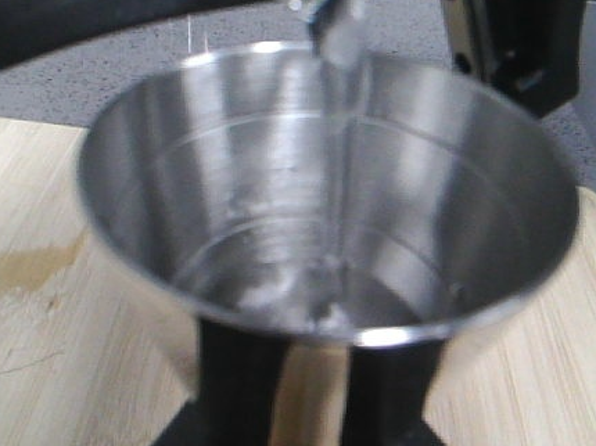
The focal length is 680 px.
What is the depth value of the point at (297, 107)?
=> 8.4 cm
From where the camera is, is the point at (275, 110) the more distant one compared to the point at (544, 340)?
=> no
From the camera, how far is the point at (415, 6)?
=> 48.7 cm
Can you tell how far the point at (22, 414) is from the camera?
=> 18.6 cm
